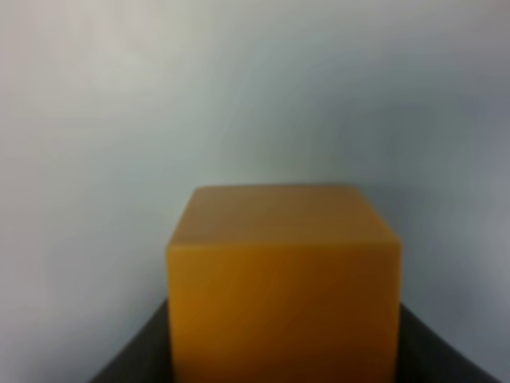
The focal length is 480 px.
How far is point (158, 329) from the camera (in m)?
0.106
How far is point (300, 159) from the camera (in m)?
0.131
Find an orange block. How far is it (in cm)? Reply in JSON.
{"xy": [284, 273], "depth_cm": 9.3}
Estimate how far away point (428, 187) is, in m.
0.137
